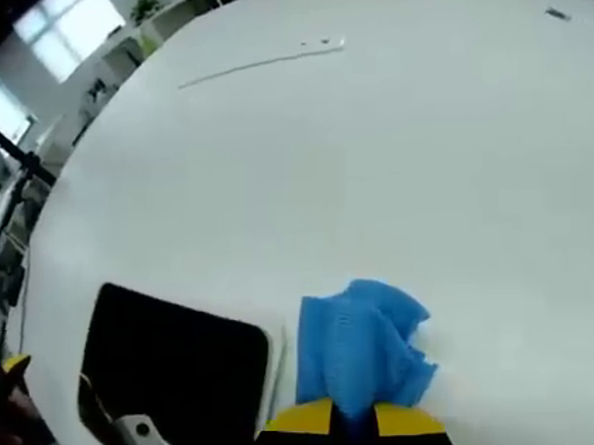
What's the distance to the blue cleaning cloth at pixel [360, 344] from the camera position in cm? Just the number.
10.0

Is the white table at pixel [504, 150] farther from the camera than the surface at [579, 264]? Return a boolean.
true

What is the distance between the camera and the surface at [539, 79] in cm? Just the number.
20.4

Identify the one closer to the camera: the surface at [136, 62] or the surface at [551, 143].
surface at [551, 143]

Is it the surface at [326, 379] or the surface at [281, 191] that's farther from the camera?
surface at [281, 191]

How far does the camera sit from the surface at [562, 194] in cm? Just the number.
14.7

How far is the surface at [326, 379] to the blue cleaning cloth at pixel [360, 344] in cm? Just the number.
2.0

